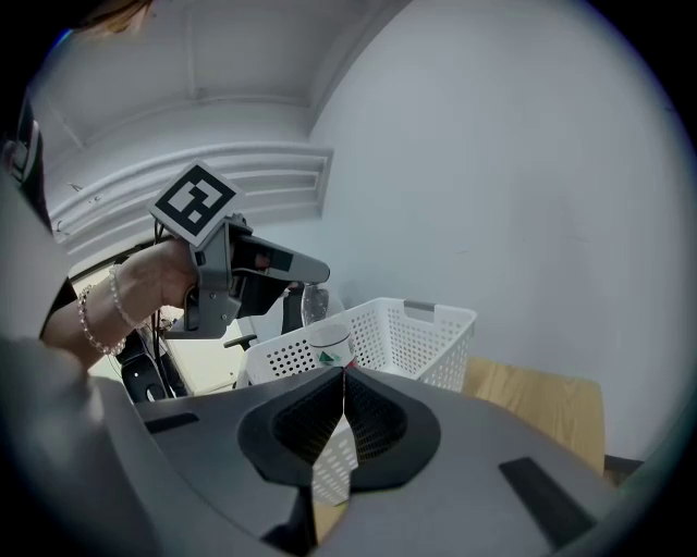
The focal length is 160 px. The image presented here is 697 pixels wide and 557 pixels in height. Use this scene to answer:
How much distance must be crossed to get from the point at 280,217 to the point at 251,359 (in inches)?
59.52

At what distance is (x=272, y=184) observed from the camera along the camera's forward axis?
140.3cm

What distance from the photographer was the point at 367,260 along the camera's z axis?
121.0 cm

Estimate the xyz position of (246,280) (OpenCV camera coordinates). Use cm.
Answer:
(-11.2, -0.1, 16.0)

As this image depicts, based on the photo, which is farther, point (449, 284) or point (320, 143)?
point (320, 143)

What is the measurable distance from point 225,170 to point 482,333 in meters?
1.961

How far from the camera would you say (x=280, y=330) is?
1.451 meters

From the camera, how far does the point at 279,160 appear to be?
112.4 cm

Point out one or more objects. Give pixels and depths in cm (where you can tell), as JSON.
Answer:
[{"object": "labelled bottle", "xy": [328, 336]}, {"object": "basket", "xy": [427, 336], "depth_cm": 32.3}]

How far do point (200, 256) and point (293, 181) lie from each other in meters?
1.784

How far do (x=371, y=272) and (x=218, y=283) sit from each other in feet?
3.690

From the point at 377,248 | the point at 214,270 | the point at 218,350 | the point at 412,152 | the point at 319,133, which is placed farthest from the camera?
the point at 218,350

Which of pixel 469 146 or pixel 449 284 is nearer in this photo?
pixel 469 146

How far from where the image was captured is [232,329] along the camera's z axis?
1423 mm

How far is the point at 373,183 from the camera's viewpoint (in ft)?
3.163

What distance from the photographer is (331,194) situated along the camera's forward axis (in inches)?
54.35

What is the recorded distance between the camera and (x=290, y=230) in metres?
1.515

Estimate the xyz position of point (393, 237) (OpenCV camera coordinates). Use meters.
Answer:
(0.259, -0.264, 0.958)
